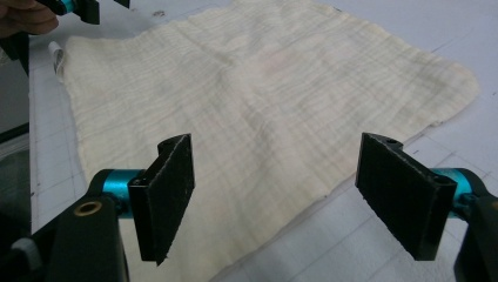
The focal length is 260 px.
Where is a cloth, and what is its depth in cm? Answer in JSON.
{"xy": [274, 76], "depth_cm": 22.7}
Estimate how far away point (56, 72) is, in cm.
27.1
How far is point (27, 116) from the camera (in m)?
1.245
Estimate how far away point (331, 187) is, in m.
0.150
